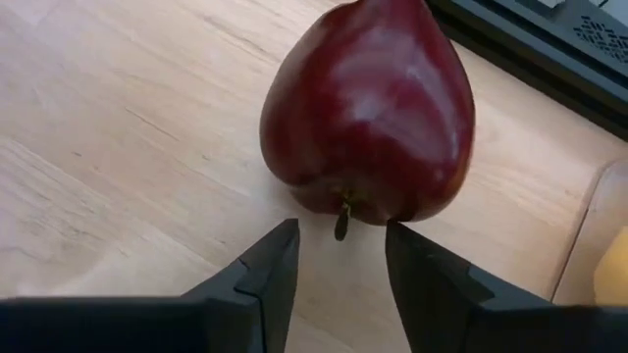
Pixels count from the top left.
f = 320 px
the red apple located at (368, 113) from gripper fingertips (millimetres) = 44
